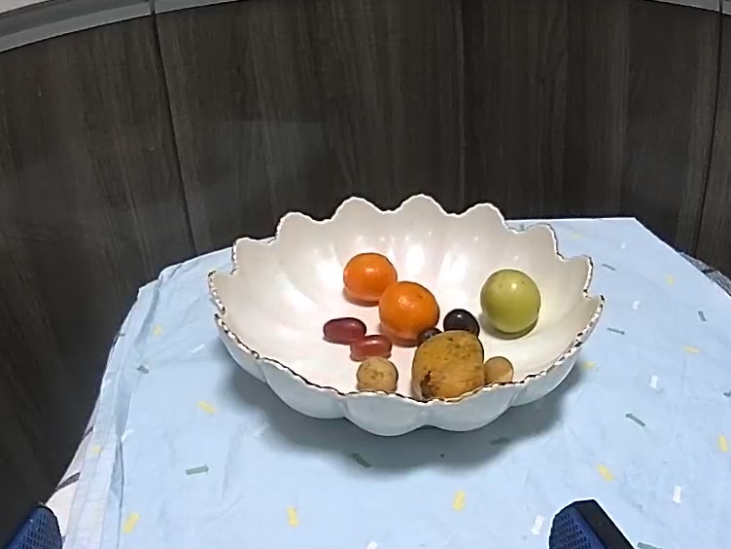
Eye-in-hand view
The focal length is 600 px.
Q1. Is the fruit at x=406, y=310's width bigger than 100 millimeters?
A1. nope

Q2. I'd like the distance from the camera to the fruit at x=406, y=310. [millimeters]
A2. 435 millimeters

